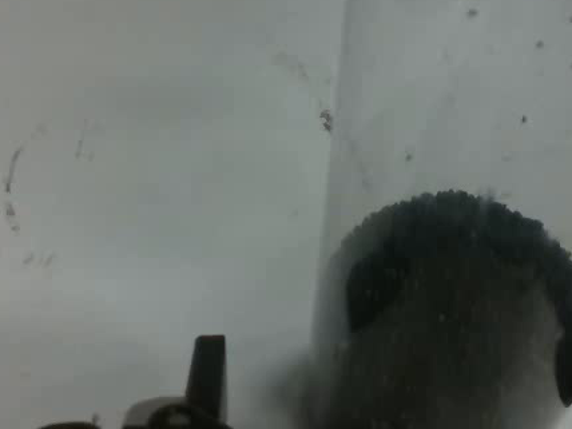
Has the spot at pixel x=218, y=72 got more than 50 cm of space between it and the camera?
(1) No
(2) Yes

(1) No

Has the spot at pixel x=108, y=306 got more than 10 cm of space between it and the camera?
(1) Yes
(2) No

(1) Yes

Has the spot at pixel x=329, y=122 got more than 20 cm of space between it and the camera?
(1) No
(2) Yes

(2) Yes

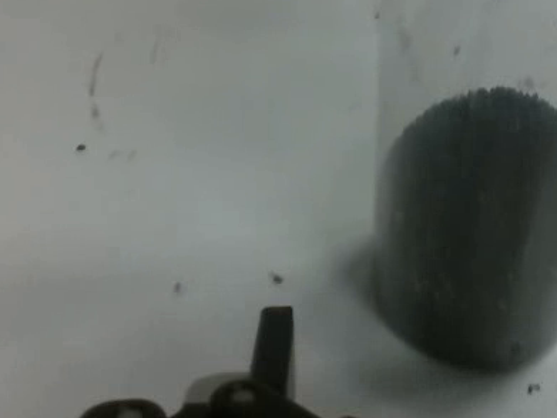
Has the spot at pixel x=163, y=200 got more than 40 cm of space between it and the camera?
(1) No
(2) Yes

(1) No

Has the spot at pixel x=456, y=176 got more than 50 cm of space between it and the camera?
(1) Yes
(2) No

(2) No

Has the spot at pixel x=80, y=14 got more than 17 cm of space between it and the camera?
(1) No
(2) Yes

(2) Yes

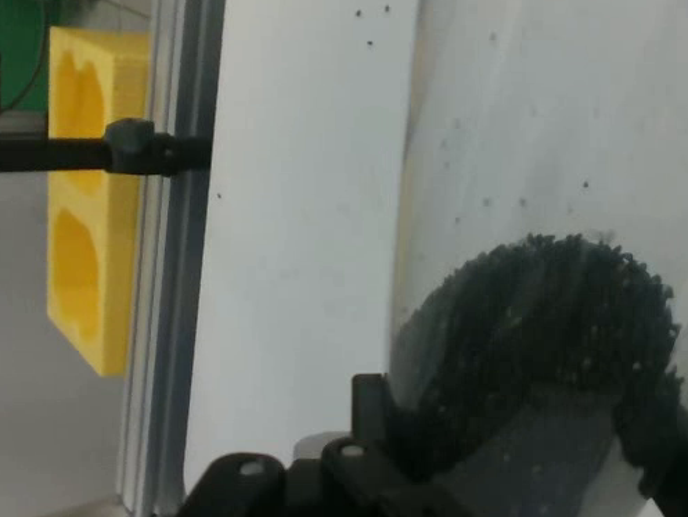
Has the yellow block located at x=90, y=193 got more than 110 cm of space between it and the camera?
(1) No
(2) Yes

(1) No

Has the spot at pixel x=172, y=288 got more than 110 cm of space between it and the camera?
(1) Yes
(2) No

(2) No

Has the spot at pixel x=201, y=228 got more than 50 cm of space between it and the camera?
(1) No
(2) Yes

(2) Yes

